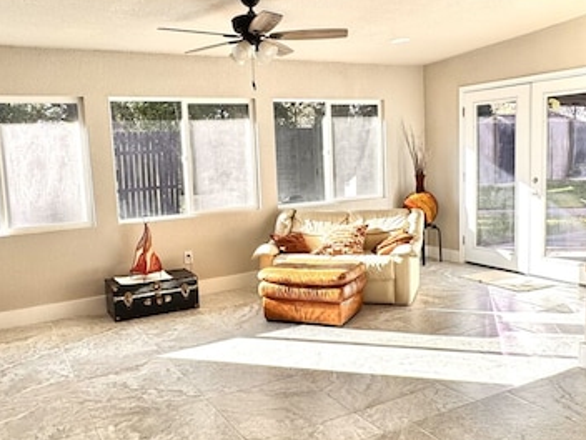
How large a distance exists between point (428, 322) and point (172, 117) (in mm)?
3175

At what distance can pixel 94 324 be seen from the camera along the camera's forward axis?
4856 mm

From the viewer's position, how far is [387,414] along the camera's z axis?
9.57ft

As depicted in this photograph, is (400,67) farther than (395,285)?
Yes

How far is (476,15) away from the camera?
188 inches

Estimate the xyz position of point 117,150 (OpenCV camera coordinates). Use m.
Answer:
(-1.68, -0.66, 5.29)

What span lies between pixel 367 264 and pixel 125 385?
241 centimetres

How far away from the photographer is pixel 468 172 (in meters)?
6.46

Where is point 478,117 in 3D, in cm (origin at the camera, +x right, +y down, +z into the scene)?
(215, -118, 630)

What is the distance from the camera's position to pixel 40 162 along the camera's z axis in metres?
5.00

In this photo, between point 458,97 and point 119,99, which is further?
point 458,97

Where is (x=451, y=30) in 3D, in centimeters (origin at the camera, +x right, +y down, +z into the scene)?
(153, -181, 523)

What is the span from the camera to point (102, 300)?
17.3 ft

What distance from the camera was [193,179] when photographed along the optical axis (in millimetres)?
5698

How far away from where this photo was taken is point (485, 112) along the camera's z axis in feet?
20.3

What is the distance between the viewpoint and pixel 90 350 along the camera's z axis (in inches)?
164

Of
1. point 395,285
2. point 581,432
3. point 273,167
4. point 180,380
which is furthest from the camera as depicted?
point 273,167

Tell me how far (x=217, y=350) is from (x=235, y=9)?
8.22ft

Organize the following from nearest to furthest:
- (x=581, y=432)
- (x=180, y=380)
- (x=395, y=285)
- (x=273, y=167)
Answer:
(x=581, y=432) → (x=180, y=380) → (x=395, y=285) → (x=273, y=167)

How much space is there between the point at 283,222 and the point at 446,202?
7.57ft

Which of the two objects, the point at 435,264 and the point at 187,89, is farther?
the point at 435,264

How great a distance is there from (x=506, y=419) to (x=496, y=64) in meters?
4.31

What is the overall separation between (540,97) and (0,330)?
18.2 ft
